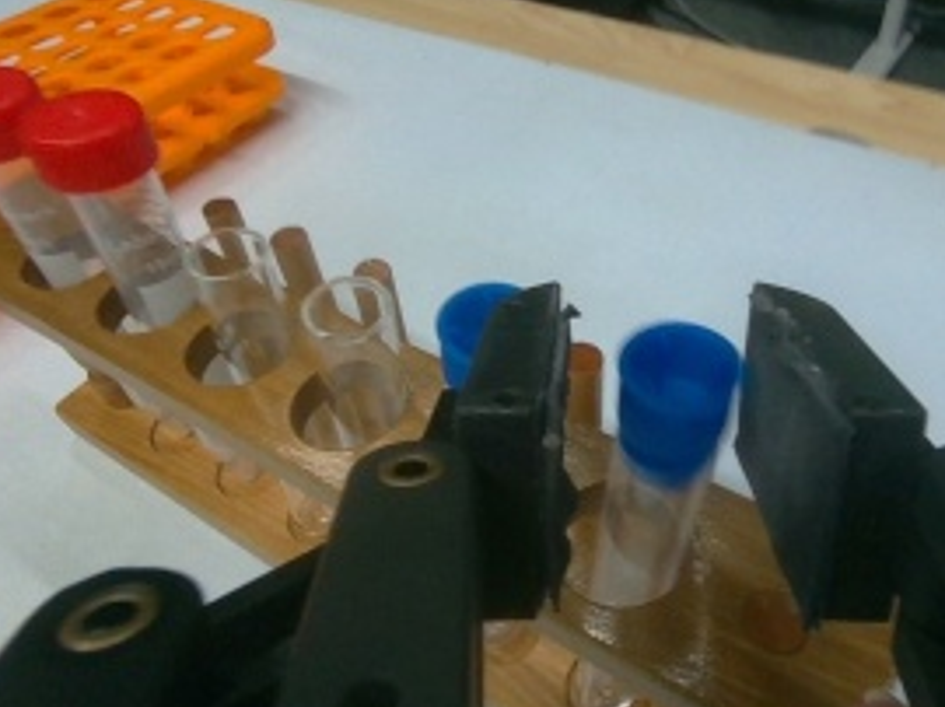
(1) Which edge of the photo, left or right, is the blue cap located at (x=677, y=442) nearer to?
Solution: right
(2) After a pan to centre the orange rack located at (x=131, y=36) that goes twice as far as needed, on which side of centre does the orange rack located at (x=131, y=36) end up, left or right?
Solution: right
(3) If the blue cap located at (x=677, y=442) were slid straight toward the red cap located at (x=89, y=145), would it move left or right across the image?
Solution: left
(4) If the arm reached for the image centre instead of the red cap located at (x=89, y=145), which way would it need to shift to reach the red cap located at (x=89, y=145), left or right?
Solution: left
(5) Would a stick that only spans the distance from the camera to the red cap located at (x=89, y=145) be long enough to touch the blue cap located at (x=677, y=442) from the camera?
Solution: yes
